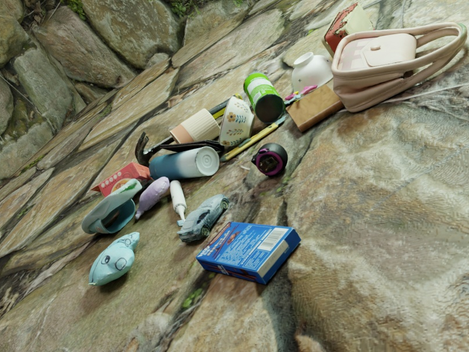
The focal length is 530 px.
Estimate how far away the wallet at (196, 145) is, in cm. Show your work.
Edges: (159, 146), (223, 146)
Actual size across the line of sight: about 14.5 cm
Apparent size = 223 - 159 = 64 px
Depth = focal length * actual size / apparent size = 530 * 14.5 / 64 = 120.1 cm
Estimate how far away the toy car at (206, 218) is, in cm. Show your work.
Edges: (220, 194), (185, 242)
Actual size across the line of sight: about 10.6 cm
Apparent size = sqrt((220 - 185)^2 + (242 - 194)^2) = 59 px
Depth = focal length * actual size / apparent size = 530 * 10.6 / 59 = 95.2 cm
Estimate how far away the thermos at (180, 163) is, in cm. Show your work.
Edges: (148, 167), (219, 158)
Actual size across the line of sight: about 16.5 cm
Apparent size = sqrt((219 - 148)^2 + (167 - 158)^2) = 72 px
Depth = focal length * actual size / apparent size = 530 * 16.5 / 72 = 121.5 cm
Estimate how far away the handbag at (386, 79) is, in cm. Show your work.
Edges: (333, 91), (465, 26)
Actual size across the line of sight: about 27.0 cm
Apparent size = sqrt((465 - 333)^2 + (91 - 26)^2) = 147 px
Depth = focal length * actual size / apparent size = 530 * 27.0 / 147 = 97.3 cm
